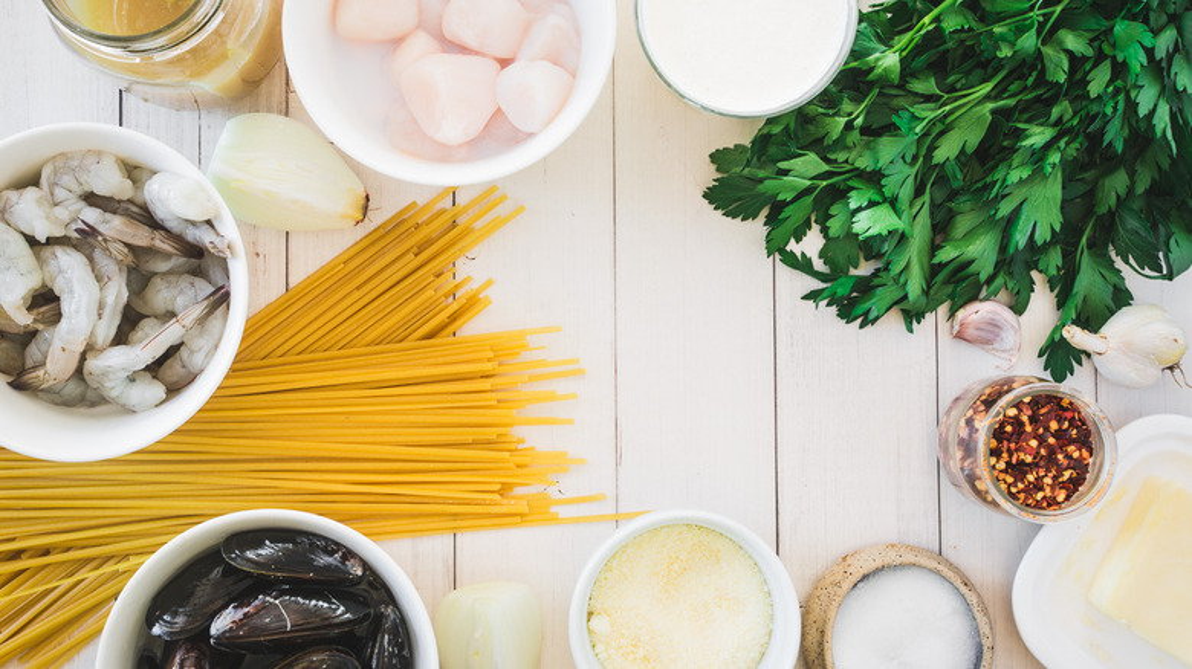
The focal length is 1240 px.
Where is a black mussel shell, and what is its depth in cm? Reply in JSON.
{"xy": [288, 619], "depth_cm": 41.5}
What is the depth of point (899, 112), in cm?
47.3
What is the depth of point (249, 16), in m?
0.441
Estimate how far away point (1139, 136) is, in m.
0.471
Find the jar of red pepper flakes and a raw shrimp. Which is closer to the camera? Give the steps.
Jar of red pepper flakes: pixel (1027, 448), depth ≈ 48.4 cm
Raw shrimp: pixel (135, 359), depth ≈ 42.4 cm
Depths: 42.4 < 48.4
Closer to the camera: raw shrimp
